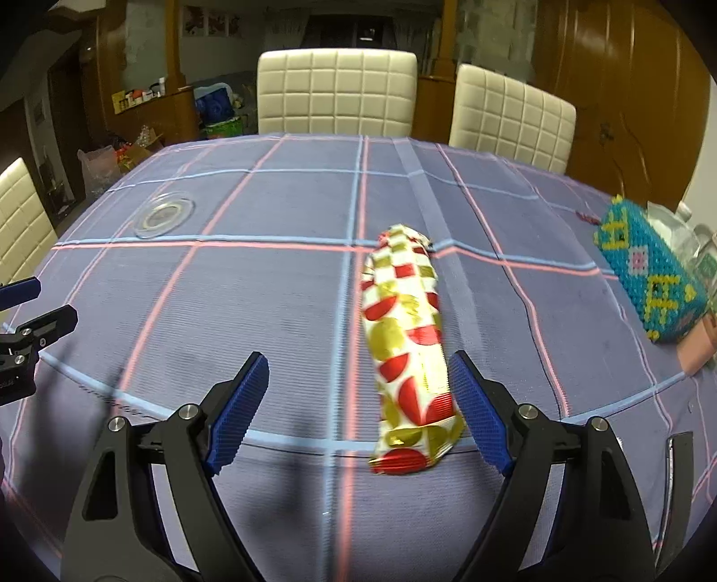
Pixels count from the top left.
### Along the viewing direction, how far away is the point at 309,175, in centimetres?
Roughly 34.5 cm

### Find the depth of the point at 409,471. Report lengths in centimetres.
Roughly 11.9 cm

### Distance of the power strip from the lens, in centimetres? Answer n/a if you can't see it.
n/a

